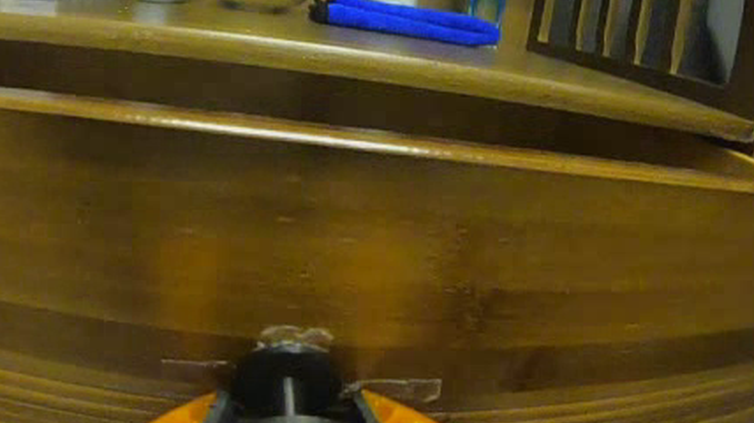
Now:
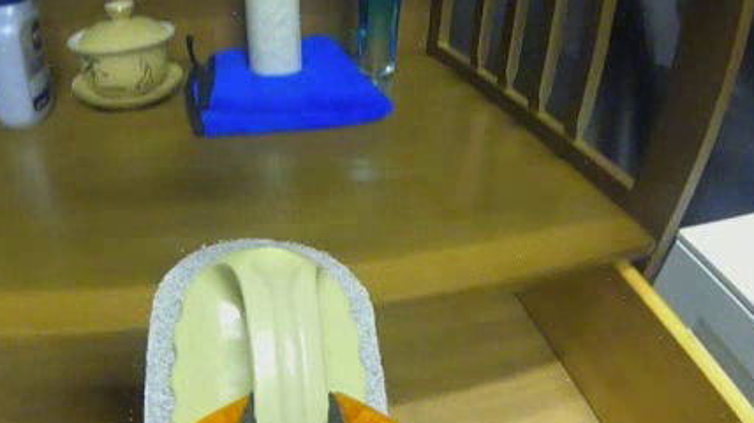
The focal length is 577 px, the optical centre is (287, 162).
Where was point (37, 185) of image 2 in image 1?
[154, 20]
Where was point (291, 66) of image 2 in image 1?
[407, 2]
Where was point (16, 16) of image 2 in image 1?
out of view
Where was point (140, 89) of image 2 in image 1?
out of view
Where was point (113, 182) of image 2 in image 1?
[237, 19]
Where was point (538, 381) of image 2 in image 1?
hidden
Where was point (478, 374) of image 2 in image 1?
hidden
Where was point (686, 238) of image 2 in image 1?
out of view
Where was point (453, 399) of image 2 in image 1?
hidden
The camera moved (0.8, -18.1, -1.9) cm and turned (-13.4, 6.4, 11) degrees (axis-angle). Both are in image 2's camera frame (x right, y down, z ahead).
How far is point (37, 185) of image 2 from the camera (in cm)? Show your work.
Same point in image 1: (154, 20)
Lens distortion: too large to triangulate
Depth ~ 32.3 cm
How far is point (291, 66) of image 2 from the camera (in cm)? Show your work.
Same point in image 1: (407, 2)
Lens distortion: too large to triangulate
Depth ~ 44.3 cm
